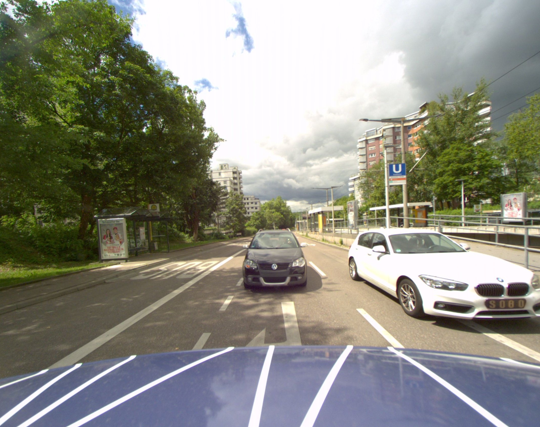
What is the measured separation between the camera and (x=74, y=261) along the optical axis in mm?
13093

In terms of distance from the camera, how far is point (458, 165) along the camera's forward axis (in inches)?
1513

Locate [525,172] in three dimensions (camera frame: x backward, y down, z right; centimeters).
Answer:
(-4416, -768, 4858)

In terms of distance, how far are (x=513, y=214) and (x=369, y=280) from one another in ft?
57.0

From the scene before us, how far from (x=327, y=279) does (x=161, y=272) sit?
689 centimetres

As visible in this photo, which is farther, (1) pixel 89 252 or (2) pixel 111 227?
(1) pixel 89 252

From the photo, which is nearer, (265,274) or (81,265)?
(265,274)

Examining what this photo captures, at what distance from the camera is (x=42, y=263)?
39.4 ft

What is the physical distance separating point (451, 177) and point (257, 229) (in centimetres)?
4724

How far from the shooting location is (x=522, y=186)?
37.7 meters

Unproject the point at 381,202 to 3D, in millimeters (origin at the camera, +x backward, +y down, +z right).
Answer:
(-53803, -2321, 25878)

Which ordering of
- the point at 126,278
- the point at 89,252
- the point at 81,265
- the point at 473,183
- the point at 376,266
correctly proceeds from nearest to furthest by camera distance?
1. the point at 376,266
2. the point at 126,278
3. the point at 81,265
4. the point at 89,252
5. the point at 473,183

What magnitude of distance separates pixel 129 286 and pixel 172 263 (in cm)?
479

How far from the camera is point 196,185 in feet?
94.8

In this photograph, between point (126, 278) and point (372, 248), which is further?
point (126, 278)

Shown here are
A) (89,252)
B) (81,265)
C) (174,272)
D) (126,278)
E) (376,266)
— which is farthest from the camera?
(89,252)

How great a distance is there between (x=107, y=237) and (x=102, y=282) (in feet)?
15.8

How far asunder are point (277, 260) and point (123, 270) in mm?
7596

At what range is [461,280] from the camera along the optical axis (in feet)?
10.7

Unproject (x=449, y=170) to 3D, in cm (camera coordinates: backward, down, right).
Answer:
(-3975, -725, 3061)

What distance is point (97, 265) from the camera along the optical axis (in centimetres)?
1262

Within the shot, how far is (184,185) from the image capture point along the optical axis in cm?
1691

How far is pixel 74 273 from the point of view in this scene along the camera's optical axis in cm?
921
